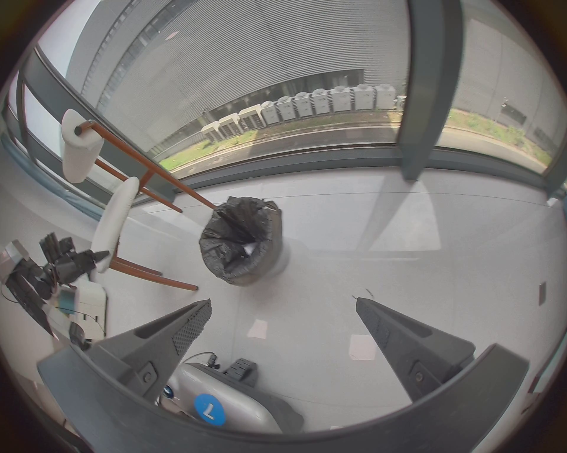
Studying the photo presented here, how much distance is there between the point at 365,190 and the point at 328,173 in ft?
0.595

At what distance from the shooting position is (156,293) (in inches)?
29.33

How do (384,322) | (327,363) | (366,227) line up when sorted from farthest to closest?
1. (366,227)
2. (327,363)
3. (384,322)

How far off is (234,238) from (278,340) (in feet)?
1.262

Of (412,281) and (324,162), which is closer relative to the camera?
(412,281)

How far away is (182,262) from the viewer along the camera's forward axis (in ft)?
2.481

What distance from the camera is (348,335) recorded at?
0.401 meters

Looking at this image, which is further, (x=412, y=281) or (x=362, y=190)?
(x=362, y=190)

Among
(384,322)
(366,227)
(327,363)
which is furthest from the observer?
(366,227)

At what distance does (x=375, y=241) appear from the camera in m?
0.487

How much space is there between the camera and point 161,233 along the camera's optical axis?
0.935m

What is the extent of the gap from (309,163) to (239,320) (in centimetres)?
73.3

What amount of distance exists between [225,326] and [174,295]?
1.293 ft

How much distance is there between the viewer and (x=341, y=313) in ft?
1.432

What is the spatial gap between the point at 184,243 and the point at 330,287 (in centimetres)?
80.8

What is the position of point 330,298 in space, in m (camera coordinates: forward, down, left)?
(0.469, 0.235, -0.159)

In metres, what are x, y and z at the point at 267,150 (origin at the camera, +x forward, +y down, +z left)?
(0.740, -0.396, 0.077)

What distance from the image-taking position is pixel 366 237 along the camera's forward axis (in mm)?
502

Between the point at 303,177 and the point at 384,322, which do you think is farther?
the point at 303,177

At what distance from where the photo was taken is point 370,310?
0.234 ft

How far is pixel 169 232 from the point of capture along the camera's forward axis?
903mm

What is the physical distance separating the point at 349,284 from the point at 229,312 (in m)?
0.476

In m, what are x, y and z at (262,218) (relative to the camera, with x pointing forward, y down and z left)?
(0.391, -0.023, 0.051)
